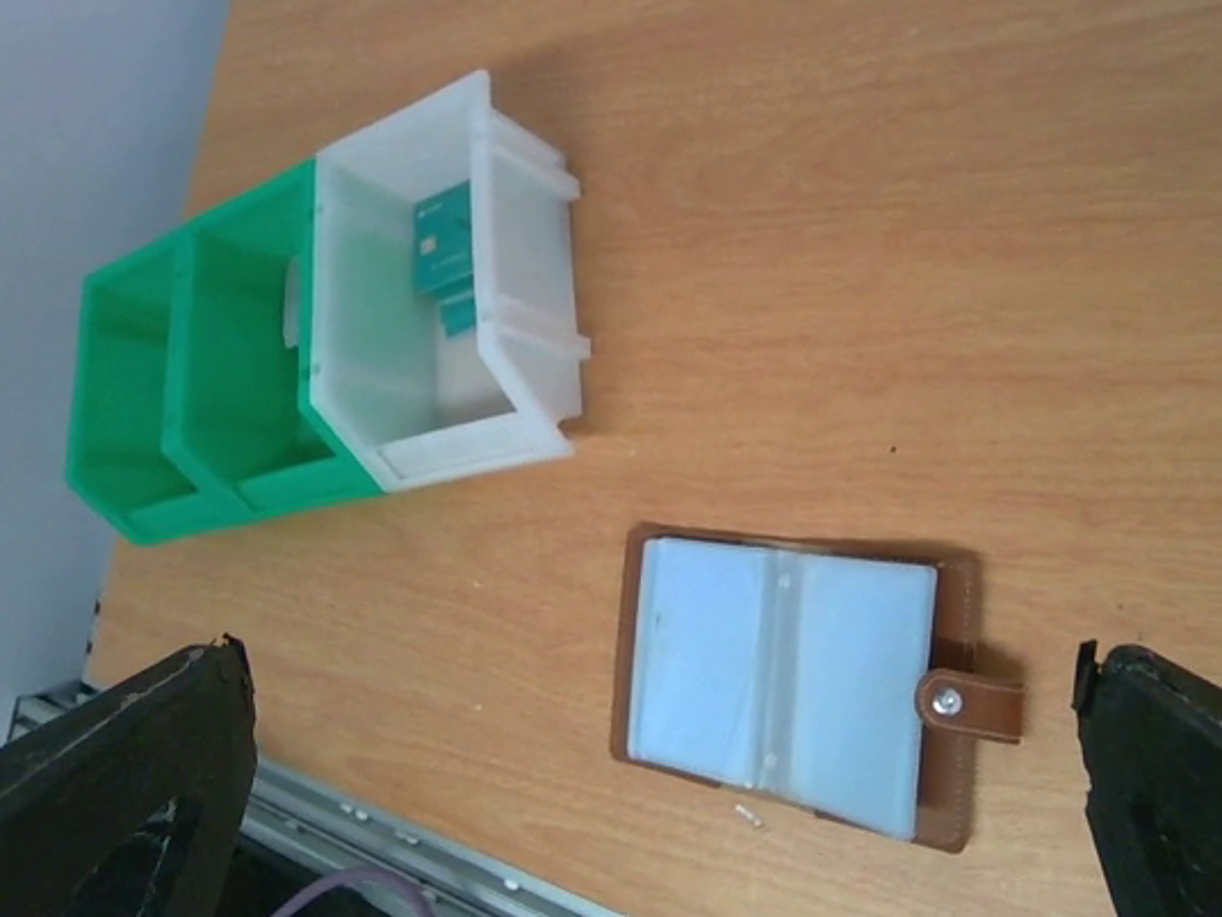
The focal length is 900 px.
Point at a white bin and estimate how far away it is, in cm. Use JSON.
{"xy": [427, 407], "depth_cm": 49.9}
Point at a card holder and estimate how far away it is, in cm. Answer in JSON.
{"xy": [965, 708], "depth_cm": 31.1}
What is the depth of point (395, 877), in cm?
45.9
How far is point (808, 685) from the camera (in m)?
0.35
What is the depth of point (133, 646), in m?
0.62
